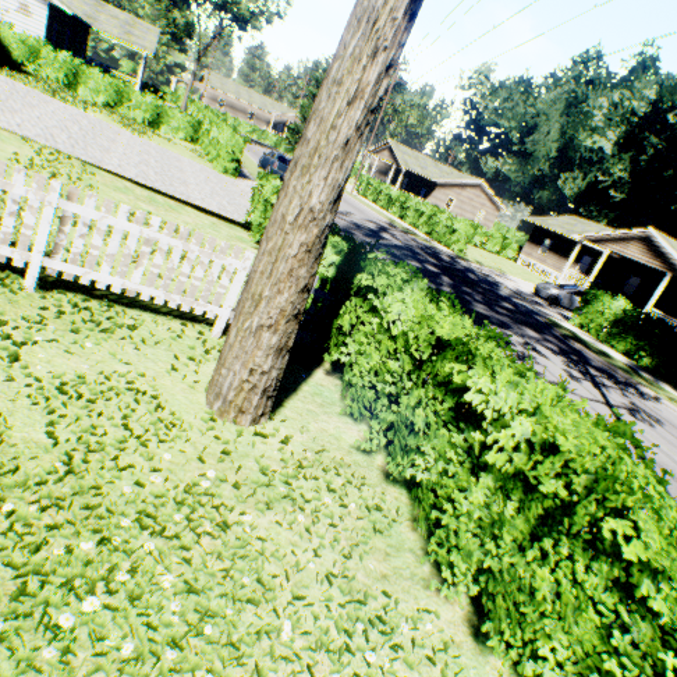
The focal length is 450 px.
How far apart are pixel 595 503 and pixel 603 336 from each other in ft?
67.9

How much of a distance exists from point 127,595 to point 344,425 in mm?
3511

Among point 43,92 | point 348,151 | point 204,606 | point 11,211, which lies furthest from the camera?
point 43,92

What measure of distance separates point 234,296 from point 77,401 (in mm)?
2784

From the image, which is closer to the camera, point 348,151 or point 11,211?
point 348,151

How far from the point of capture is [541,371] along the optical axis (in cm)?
1250

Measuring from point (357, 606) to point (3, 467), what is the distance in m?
3.08

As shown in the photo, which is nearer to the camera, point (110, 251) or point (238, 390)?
point (238, 390)

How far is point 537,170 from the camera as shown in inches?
2954

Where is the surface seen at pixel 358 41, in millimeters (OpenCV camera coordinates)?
(199, -2772, 4082)

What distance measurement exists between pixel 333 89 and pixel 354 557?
4502 mm

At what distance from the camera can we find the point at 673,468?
31.0 ft

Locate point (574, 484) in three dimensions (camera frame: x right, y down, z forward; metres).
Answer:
(1.82, 1.12, 3.33)

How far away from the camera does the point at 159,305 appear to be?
7.43m

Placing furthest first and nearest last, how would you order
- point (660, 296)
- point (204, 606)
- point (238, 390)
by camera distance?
point (660, 296)
point (238, 390)
point (204, 606)

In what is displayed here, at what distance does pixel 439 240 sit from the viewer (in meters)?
33.7

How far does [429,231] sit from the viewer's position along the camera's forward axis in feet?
115

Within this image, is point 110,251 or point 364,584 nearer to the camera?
point 364,584

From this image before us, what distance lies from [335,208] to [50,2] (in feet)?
109

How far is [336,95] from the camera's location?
13.9ft

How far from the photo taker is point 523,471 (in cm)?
382

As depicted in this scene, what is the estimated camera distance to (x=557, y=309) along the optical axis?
25.7 meters

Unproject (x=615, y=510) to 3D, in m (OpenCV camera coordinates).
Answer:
(1.99, 1.23, 3.10)
